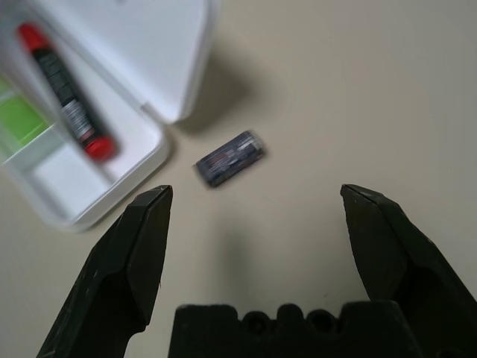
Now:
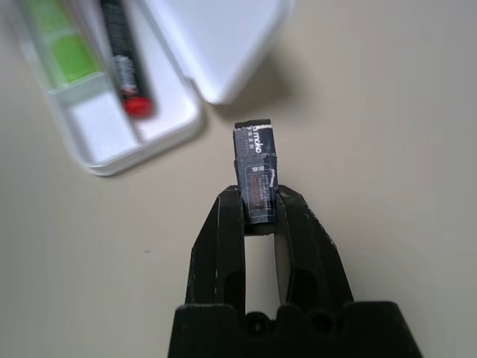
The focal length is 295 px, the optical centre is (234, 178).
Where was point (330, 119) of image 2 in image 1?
[296, 103]
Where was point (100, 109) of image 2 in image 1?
[63, 162]
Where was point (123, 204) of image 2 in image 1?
hidden
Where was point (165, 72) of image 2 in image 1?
[119, 106]
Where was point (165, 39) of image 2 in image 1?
[109, 73]
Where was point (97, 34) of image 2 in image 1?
[39, 89]
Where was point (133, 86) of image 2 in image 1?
[87, 128]
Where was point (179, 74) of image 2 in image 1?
[132, 104]
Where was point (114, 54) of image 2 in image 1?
[63, 104]
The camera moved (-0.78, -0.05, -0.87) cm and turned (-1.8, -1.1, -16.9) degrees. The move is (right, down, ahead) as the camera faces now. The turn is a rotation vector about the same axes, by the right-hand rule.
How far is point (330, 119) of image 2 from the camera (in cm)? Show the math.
Same point in image 1: (296, 103)
Lens distortion: small
With the camera's turn undone = (296, 103) rotated by (1.8, 1.1, 16.9) degrees = (323, 115)
Shift in x = 323 - 330 = -7 px, too small to triangulate
Depth by eye ≈ 21.2 cm
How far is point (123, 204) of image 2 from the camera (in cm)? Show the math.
Same point in image 1: hidden, so can't triangulate
Depth by eye ≈ 18.7 cm
